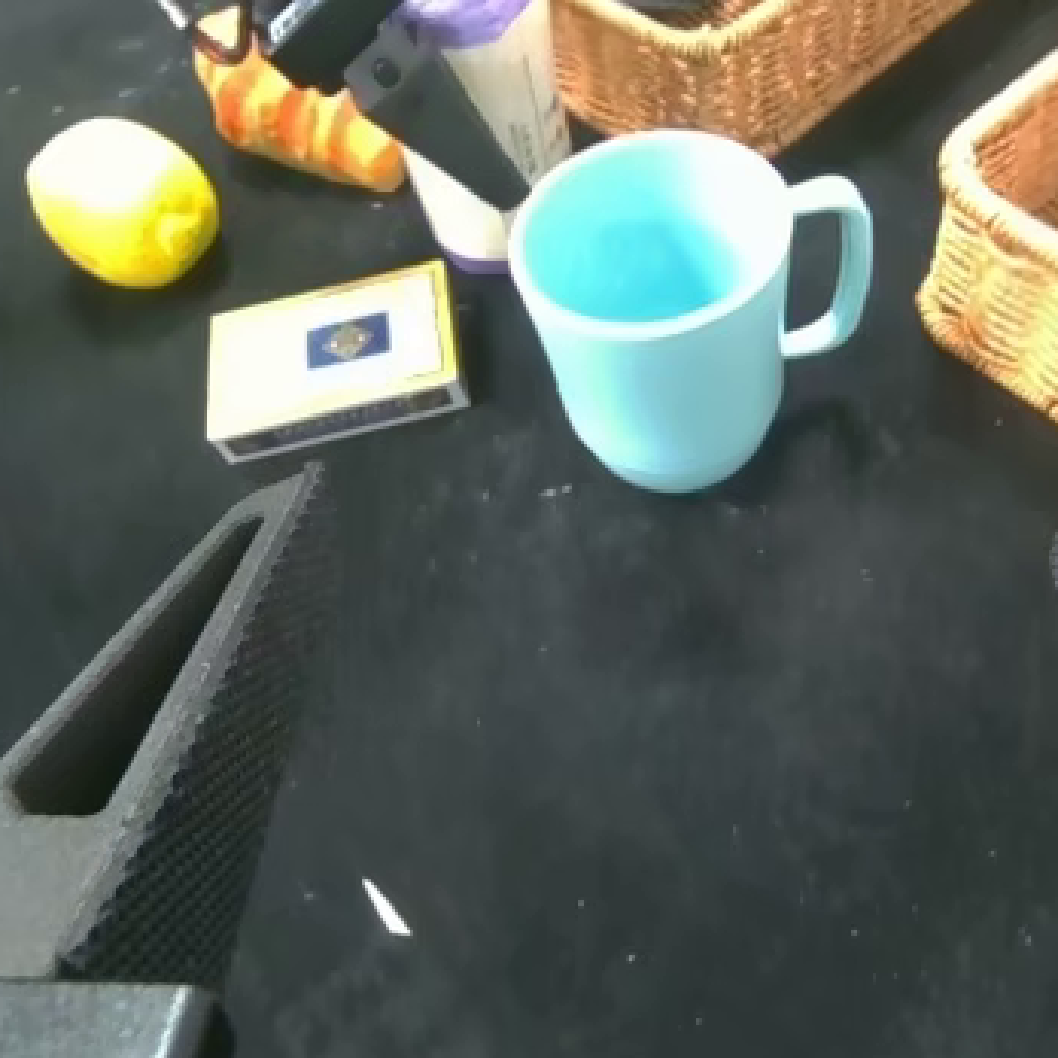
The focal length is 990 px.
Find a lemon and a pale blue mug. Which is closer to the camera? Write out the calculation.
Lemon: at (120, 186), depth ~ 39.4 cm
Pale blue mug: at (652, 226), depth ~ 31.5 cm
Compare the depths: 31.5 < 39.4
Closer: pale blue mug
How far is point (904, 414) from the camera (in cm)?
35.0
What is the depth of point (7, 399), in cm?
41.3
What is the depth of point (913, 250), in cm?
38.4
